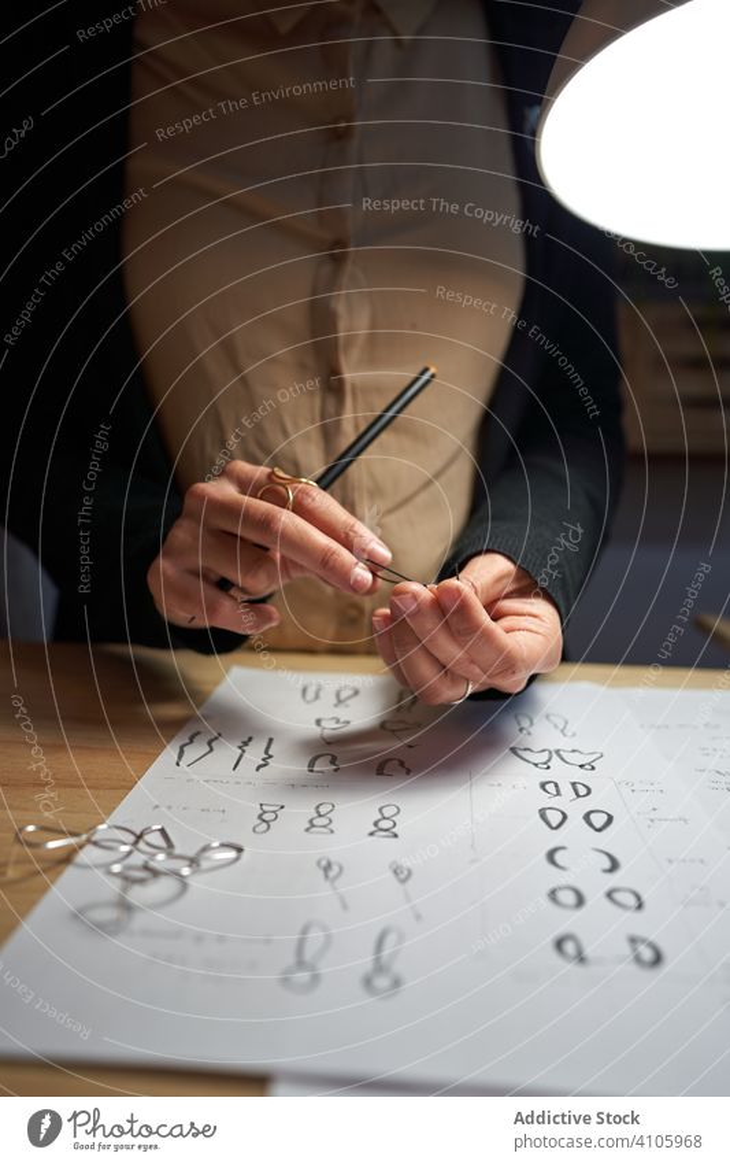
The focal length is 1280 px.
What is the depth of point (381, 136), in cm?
63.0
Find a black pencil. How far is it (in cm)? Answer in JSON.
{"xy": [358, 450], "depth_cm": 57.3}
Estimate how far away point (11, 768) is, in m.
0.49
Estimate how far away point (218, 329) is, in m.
0.63
